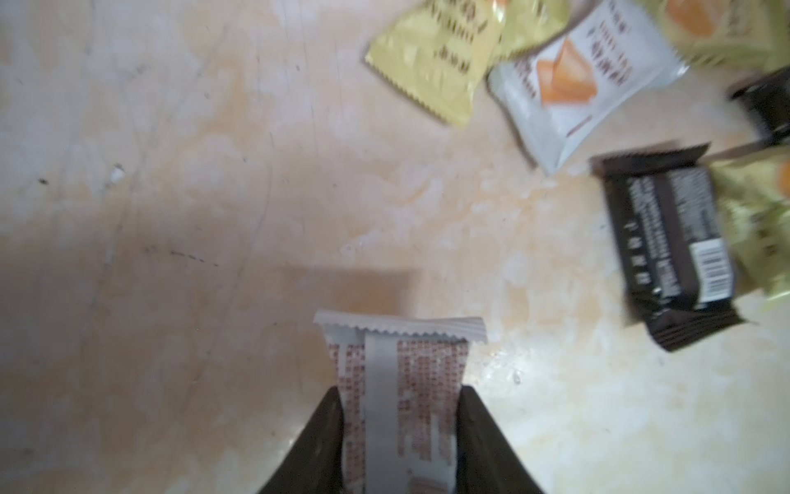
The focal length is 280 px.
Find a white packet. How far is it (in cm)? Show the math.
Location: (561, 88)
Edge pixels: (516, 126), (652, 21)
Size in the image = sqrt((652 - 516)^2 + (126 - 21)^2) = 172 px
Real size ≈ 8.3 cm
Depth = focal length * real size / size in the image = 280 * 8.3 / 172 = 13.5 cm
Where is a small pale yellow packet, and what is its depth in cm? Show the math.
Location: (432, 54)
Edge pixels: (387, 29), (487, 66)
Size in the image = sqrt((487 - 387)^2 + (66 - 29)^2) = 107 px
Real size ≈ 4.7 cm
Depth = focal length * real size / size in the image = 280 * 4.7 / 107 = 12.3 cm
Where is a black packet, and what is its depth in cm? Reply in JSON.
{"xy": [679, 270], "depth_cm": 13.1}
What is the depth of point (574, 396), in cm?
13.5
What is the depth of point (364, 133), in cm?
13.7
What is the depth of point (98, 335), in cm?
11.8
